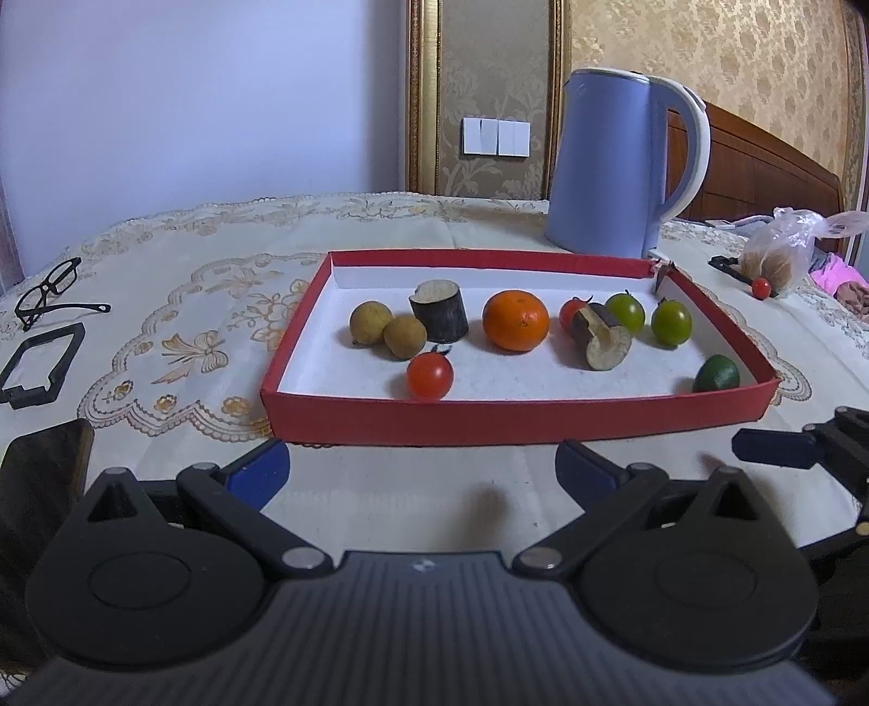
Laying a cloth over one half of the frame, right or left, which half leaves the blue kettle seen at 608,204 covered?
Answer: right
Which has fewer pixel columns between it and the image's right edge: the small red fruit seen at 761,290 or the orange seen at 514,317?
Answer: the small red fruit
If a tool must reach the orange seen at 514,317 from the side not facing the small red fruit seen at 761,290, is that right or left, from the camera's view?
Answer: left
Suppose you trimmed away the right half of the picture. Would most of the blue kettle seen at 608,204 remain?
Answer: no
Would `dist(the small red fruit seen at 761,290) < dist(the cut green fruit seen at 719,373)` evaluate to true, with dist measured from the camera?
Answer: no
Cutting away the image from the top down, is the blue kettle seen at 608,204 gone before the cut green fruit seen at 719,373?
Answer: yes
